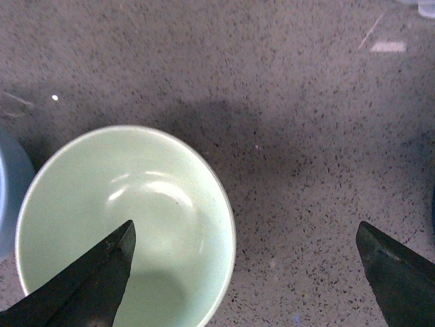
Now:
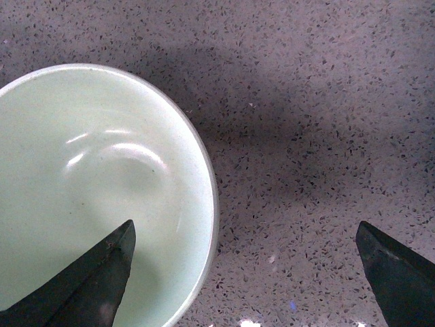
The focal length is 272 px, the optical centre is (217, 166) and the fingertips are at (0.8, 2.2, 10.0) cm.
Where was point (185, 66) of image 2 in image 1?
[202, 116]
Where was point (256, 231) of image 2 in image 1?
[264, 252]
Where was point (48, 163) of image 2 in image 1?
[94, 198]
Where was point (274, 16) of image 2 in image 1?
[273, 75]
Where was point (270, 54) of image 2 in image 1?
[271, 105]
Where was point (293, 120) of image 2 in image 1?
[291, 159]
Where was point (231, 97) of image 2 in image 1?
[240, 141]
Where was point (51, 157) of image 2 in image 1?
[97, 193]
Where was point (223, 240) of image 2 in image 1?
[236, 261]
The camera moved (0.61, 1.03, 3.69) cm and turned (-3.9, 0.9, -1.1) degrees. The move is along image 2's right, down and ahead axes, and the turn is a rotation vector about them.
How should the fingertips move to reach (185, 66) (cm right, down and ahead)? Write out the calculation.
Same point in image 1: (202, 116)
Lens distortion: small
Corrected for the turn = (202, 116) rotated by (3.9, -0.9, 1.1) degrees = (199, 96)
Parallax in y = 96 − 66 = 30 px
Pixels from centre = 96 − 166 = -70 px
Depth = (focal length × move down − pixels from centre × move ahead) / parallax = (272 × 1.03 − (-70) × 3.69) / 30 = (280.16 − (-258.3)) / 30 = 538.46 / 30 = 17.9 cm
Right of the camera = (x − centre x) × depth / focal length = (185 − 217) × 17.9 / 272 = -2.1 cm
Down from the camera = (y − centre y) × depth / focal length = (66 − 166) × 17.9 / 272 = -6.6 cm
Offset = (right, down, depth) − fingertips = (-2.1, -6.6, 17.9) − (0.8, 2.2, 10.0) = (-2.9, -8.8, 7.9) cm
Between the fingers? no
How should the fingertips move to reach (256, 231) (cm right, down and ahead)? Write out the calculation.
Same point in image 1: (264, 252)
Lens distortion: small
Corrected for the turn = (264, 252) rotated by (3.9, -0.9, 1.1) degrees = (257, 233)
Parallax in y = 233 − 231 = 2 px, too small to triangulate
Depth ≈ 16.6 cm
Right of the camera = (x − centre x) × depth / focal length = (256 − 217) × 16.6 / 272 = 2.4 cm
Down from the camera = (y − centre y) × depth / focal length = (231 − 166) × 16.6 / 272 = 4.0 cm
Offset = (right, down, depth) − fingertips = (2.4, 4.0, 16.6) − (0.8, 2.2, 10.0) = (1.6, 1.8, 6.6) cm
Between the fingers? no
